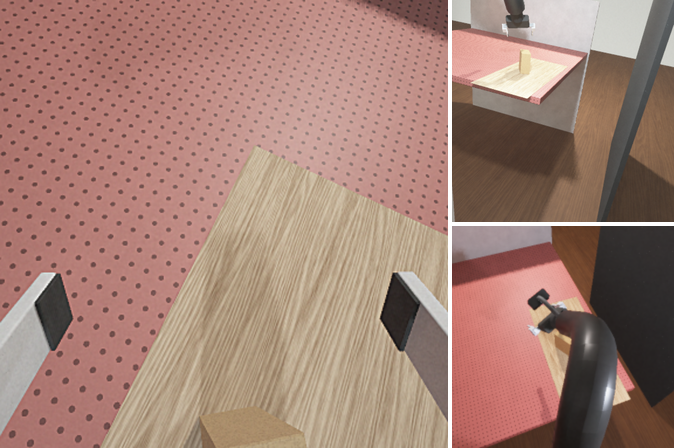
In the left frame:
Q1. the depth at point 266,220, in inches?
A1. Around 11.4 inches.

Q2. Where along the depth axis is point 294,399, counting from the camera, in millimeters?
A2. Approximately 239 millimeters.

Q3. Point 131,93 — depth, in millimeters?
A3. 319 millimeters.

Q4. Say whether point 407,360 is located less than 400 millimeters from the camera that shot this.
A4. Yes.

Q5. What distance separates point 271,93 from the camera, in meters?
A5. About 0.348 meters.

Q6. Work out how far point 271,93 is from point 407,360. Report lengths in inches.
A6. Best guess: 10.9 inches.

